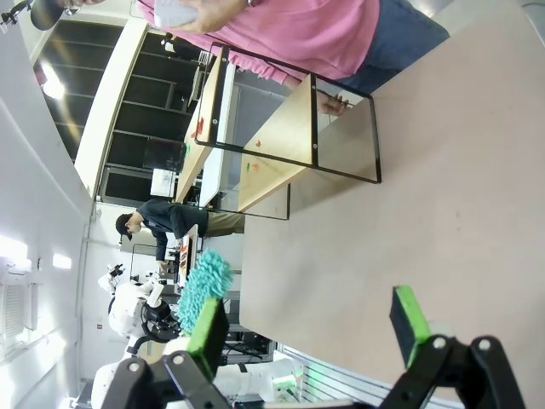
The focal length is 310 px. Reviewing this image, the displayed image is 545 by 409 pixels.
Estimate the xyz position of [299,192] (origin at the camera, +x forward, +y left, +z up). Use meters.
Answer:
(0.878, -0.064, 0.053)

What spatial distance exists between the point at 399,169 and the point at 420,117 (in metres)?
0.10

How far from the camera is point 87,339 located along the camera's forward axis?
12.144 feet

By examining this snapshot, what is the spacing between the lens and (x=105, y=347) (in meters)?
3.78

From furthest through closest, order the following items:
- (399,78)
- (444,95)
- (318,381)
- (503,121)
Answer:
(318,381), (399,78), (444,95), (503,121)

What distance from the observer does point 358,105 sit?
66.7 cm

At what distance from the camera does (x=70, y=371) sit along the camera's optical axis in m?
3.30

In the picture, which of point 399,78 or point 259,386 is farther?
point 259,386

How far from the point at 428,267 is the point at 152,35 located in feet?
19.71

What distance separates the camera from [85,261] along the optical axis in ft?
13.10

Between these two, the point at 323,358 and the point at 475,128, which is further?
the point at 323,358

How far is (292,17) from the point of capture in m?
0.54

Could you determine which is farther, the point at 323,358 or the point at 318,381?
the point at 318,381

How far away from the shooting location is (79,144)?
13.814ft

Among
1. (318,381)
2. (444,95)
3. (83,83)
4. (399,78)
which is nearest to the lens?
(444,95)

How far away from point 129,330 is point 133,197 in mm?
4101

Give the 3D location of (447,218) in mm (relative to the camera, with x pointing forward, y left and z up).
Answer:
(415, -255, -12)

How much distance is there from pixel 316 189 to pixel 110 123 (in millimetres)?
4783

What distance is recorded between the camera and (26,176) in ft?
7.25

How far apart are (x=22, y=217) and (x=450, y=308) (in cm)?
322.7

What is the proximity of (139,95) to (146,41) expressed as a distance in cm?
114.8

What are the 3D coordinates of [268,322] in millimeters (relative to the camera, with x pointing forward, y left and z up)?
(934, 26, -353)

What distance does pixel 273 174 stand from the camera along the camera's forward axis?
2.243ft
